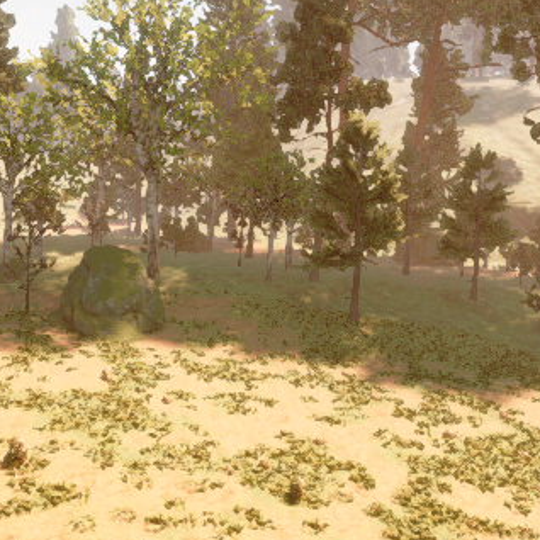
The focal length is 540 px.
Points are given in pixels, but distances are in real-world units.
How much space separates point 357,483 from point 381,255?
4756 centimetres

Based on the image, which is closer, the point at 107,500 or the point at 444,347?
the point at 107,500

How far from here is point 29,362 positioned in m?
26.4

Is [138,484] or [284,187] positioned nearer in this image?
[138,484]

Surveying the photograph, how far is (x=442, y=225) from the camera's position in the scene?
43.6 m

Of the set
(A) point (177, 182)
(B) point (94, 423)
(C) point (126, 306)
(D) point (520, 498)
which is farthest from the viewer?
(A) point (177, 182)

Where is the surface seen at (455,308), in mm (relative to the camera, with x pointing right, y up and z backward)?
(13528, -2521, -41832)

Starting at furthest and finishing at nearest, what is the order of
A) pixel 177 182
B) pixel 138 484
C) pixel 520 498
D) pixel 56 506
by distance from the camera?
pixel 177 182 → pixel 520 498 → pixel 138 484 → pixel 56 506

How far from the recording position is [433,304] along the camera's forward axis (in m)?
42.3

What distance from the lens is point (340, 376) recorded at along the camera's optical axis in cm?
3059

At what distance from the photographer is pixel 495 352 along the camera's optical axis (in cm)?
3594

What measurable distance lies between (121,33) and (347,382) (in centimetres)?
2709

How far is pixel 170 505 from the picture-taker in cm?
1714

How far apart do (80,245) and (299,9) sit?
34000 millimetres

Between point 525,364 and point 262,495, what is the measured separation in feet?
73.5

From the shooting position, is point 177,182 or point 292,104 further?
point 177,182

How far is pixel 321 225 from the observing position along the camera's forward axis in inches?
1463

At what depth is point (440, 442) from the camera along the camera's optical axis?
927 inches

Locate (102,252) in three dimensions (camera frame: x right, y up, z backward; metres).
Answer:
(-11.62, 1.35, -36.93)

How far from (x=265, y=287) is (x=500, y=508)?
80.5 ft

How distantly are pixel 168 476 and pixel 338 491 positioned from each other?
562cm

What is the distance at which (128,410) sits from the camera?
22.9 m

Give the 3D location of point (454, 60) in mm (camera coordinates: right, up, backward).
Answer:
(21075, 24304, -61479)
